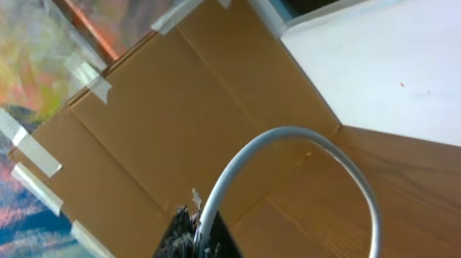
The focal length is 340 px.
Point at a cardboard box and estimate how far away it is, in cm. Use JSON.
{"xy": [210, 83], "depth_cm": 100.2}
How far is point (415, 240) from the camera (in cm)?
59.6
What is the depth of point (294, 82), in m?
1.04
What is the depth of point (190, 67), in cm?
98.9
